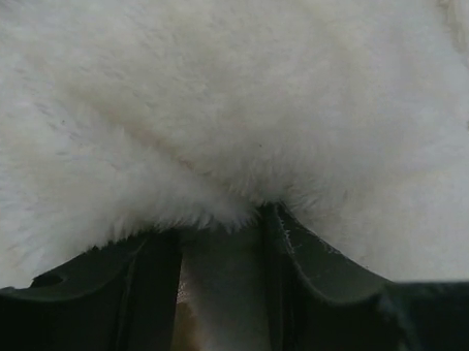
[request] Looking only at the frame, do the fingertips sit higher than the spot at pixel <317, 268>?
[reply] Yes.
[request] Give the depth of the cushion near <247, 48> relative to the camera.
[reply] Maybe 11.9 centimeters.
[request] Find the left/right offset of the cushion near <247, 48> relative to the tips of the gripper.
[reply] I'd say 1.0 centimeters right.
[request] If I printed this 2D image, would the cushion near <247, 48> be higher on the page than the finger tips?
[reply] Yes.
